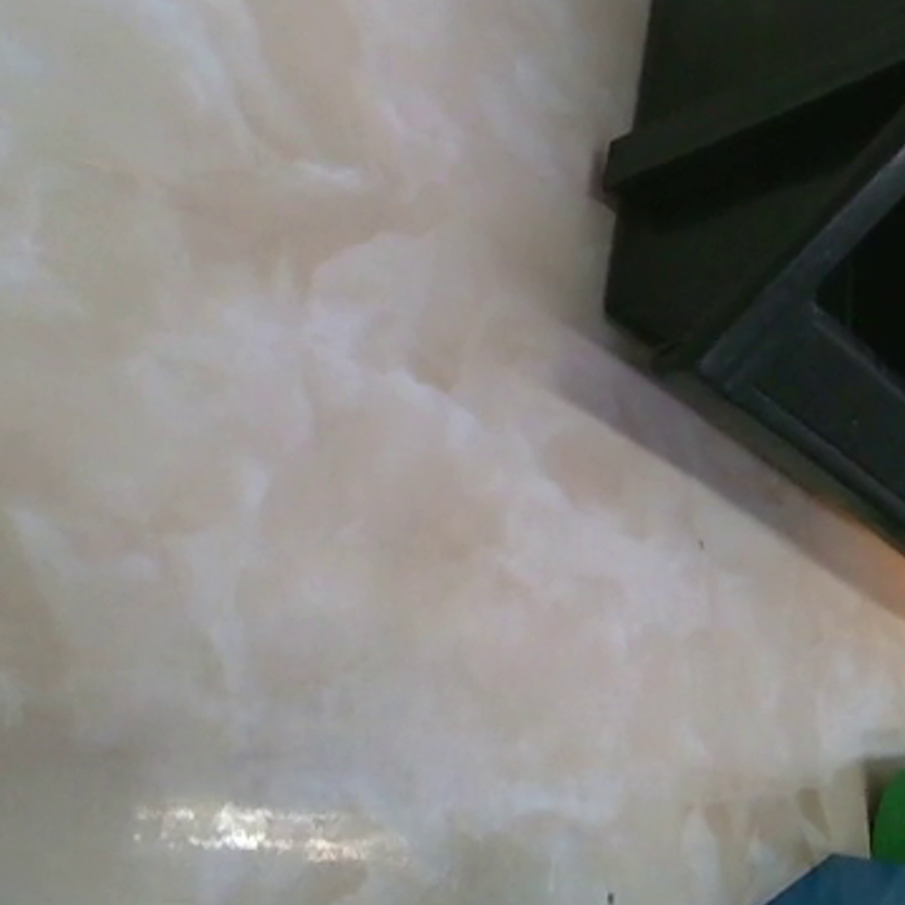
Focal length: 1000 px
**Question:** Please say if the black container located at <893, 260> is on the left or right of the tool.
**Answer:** right

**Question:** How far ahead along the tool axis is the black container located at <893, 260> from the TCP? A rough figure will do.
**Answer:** 0.19 m

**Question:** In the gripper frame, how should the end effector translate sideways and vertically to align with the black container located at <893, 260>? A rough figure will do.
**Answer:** 0.13 m right, 0.03 m down

